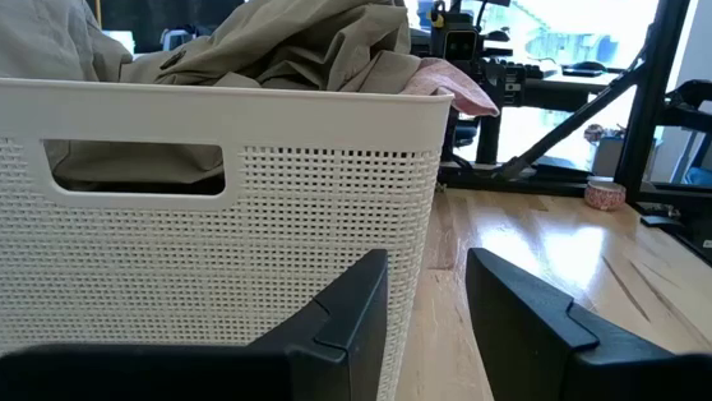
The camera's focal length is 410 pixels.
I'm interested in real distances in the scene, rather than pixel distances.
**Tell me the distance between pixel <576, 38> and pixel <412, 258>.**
147 inches

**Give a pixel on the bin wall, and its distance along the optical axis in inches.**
<209, 256>, 9 inches

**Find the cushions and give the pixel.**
Cushions not found

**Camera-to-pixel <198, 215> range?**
8 inches

